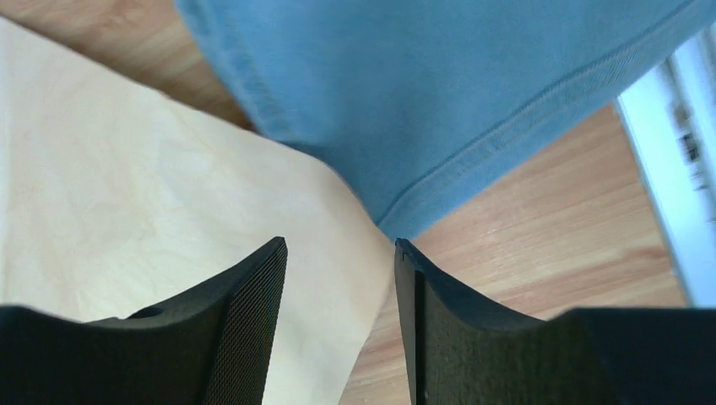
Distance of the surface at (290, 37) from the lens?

17 centimeters

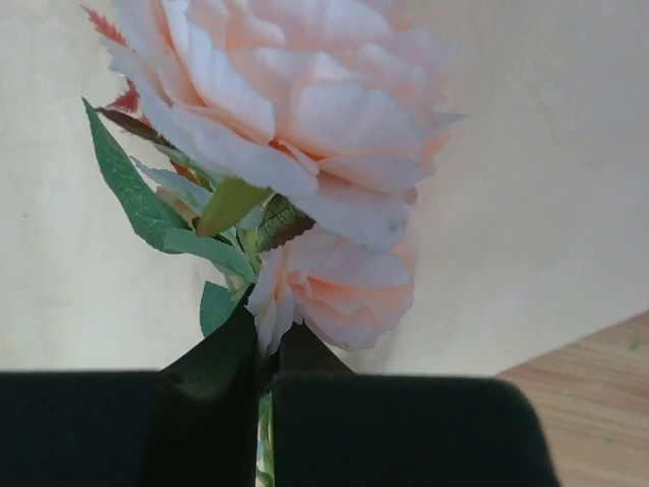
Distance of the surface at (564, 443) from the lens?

21 centimeters

